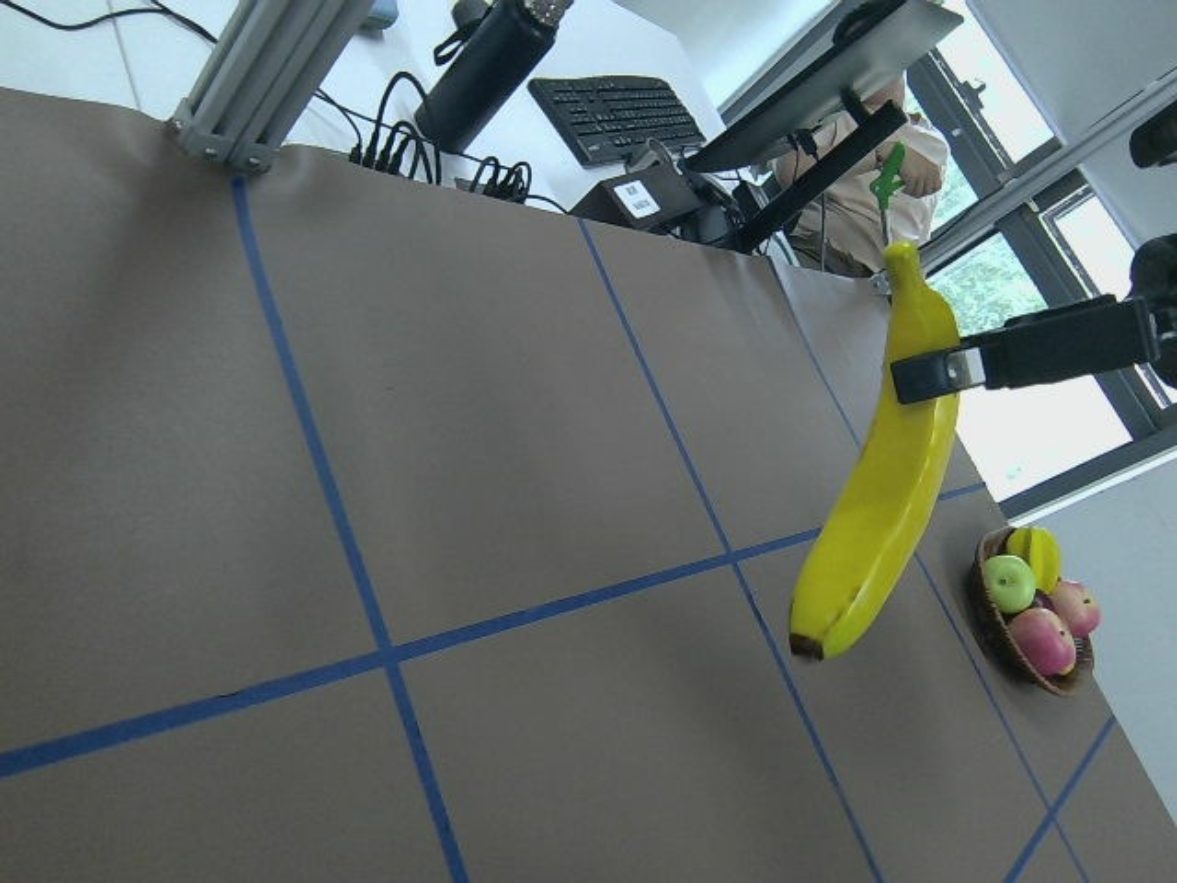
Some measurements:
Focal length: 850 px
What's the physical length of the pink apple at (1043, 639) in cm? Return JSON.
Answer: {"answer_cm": 9.2}
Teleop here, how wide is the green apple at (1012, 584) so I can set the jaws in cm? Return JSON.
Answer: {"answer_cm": 6.1}
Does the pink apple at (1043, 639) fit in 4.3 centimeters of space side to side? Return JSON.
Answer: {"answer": false}
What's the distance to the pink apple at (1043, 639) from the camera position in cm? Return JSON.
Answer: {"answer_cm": 110.3}
